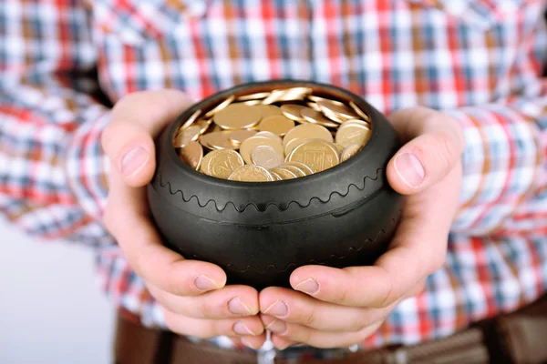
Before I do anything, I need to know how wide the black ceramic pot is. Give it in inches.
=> I'd put it at 4.6 in.
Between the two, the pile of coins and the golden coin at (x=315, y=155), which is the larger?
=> It's the pile of coins.
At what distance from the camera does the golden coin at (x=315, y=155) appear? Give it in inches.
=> Around 15.4 in.
